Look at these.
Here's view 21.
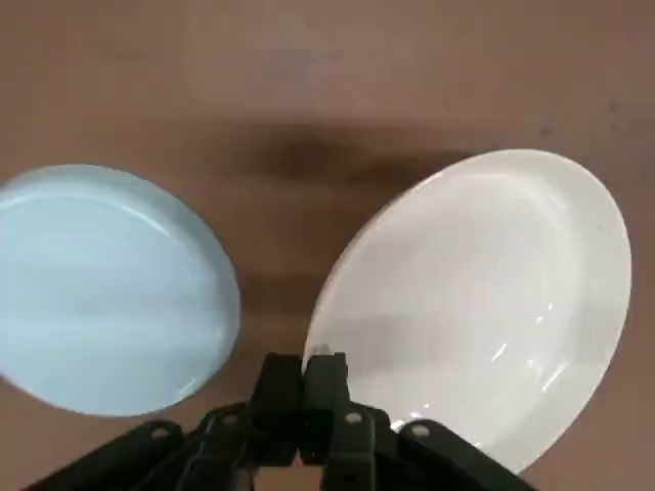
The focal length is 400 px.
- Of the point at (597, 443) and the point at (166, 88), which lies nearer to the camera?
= point at (166, 88)
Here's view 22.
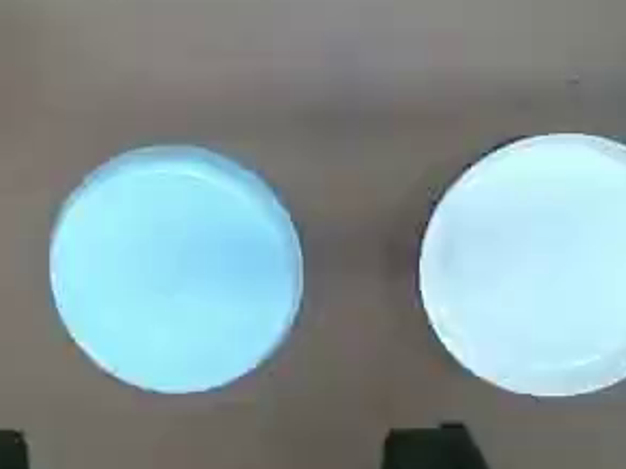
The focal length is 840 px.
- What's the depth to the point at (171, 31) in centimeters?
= 54.8
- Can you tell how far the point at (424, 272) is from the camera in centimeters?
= 57.5
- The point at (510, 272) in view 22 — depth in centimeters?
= 58.6
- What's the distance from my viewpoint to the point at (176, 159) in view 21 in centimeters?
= 23.6
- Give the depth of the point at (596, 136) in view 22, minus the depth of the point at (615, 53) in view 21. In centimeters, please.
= 33.2
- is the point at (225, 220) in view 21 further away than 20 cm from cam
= yes
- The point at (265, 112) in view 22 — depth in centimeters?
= 56.2
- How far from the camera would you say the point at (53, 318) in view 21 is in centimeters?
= 24.1
